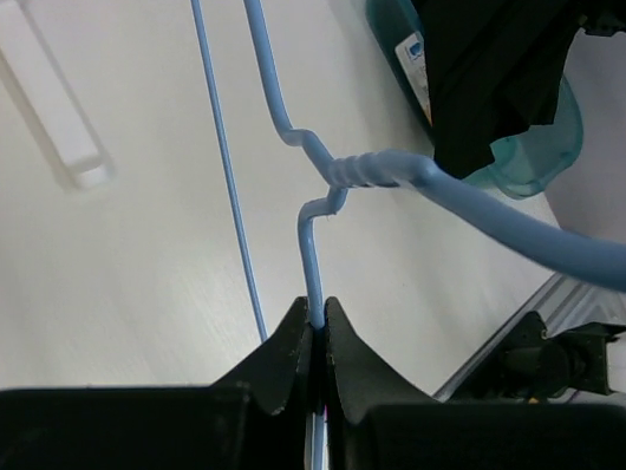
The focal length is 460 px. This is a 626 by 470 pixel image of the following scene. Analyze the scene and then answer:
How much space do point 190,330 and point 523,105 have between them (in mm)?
421

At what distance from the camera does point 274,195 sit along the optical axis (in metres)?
0.478

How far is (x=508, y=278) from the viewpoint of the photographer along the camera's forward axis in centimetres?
64.1

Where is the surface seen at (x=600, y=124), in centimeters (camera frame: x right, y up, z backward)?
(42.0, 16.1, -67.1)

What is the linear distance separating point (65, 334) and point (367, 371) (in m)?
0.344

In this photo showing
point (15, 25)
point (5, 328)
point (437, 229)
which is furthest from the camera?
point (437, 229)

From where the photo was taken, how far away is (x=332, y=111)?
54.0 centimetres

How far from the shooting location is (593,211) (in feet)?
2.421

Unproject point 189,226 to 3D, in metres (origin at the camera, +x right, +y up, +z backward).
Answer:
(-0.114, 0.008, -0.426)

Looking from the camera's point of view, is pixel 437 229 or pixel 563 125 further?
pixel 563 125

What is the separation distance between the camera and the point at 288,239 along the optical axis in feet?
1.561

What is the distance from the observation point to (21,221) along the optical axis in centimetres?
35.9

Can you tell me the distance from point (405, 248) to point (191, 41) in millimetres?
325

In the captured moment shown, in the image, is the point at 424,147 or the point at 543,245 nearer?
the point at 543,245

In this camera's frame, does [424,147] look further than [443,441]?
Yes

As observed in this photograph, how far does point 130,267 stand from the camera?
1.288ft

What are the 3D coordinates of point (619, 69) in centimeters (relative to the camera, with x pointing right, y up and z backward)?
(41.6, 22.5, -62.5)

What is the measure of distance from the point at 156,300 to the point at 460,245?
0.390 m

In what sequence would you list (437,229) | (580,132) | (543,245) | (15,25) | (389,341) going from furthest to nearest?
(580,132), (437,229), (389,341), (15,25), (543,245)

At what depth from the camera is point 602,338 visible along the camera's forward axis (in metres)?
0.467

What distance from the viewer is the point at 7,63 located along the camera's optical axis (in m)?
0.362

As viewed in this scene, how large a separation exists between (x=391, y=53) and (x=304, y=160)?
0.205 m

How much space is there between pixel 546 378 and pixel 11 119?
58.2 cm
